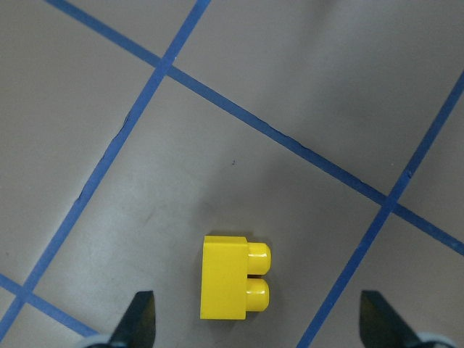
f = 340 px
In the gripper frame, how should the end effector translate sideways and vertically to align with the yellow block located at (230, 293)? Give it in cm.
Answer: Go 1.6 cm left and 5.2 cm down.
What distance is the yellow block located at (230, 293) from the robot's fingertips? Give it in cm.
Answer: Distance is 12.2 cm.
